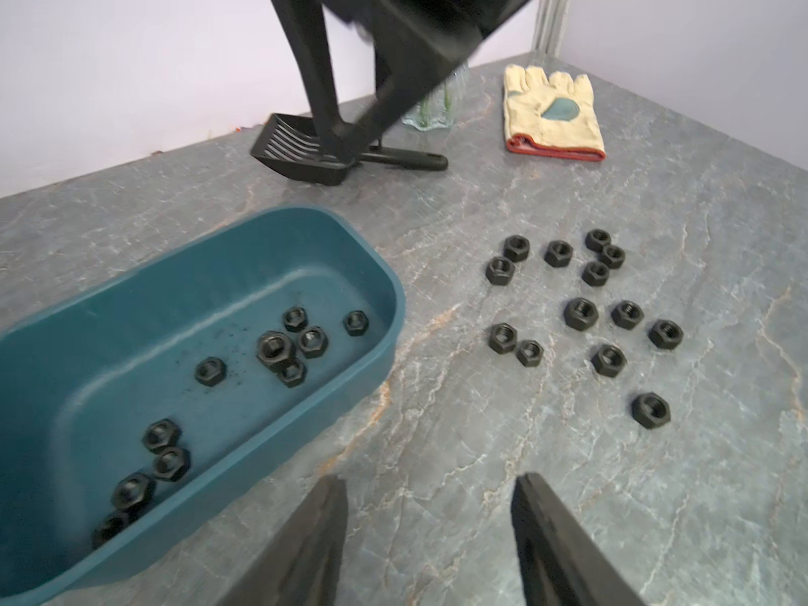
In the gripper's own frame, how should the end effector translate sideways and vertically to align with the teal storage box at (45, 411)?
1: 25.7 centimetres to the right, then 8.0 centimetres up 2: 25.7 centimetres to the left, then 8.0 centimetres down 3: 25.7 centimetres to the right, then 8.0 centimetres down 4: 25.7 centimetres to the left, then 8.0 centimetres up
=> 2
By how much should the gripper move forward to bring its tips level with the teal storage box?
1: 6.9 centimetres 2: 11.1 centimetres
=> 2
